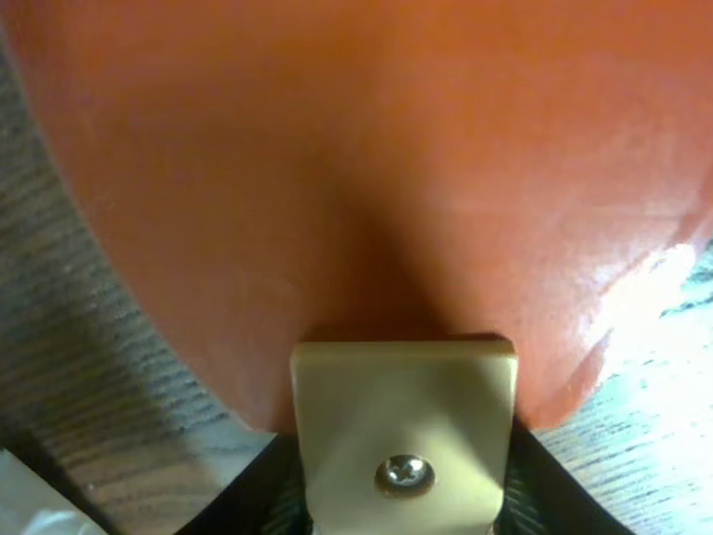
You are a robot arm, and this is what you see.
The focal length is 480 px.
Find the depth of the spot at pixel (441, 164).
=> 3.0 in
Estimate the camera's range to the spot at pixel (204, 501).
=> 4.2 in
Guess how far the spot at pixel (277, 406) is from the lens.
=> 3.7 in
how far is the spot at pixel (277, 406) from the spot at pixel (42, 220) in real life
=> 2.1 in
